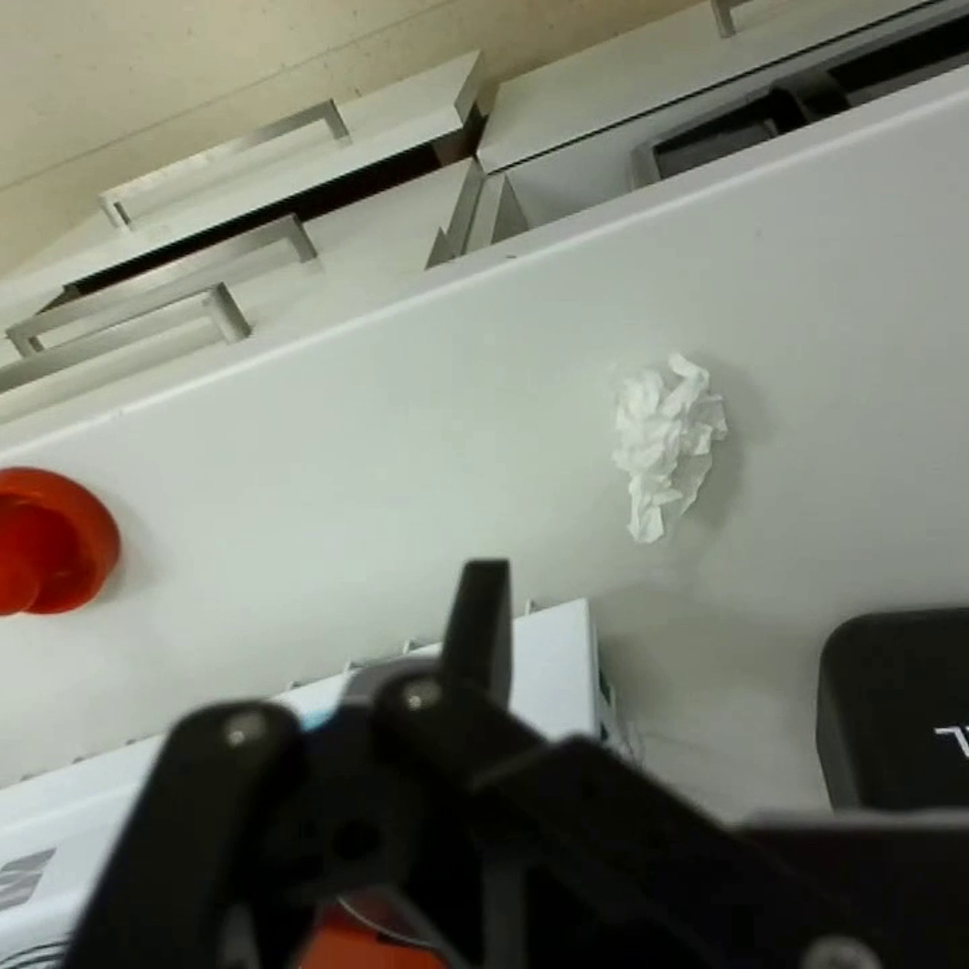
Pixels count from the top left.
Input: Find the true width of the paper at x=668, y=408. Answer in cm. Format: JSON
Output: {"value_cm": 4.3}
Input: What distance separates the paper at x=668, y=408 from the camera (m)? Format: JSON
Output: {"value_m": 0.440}
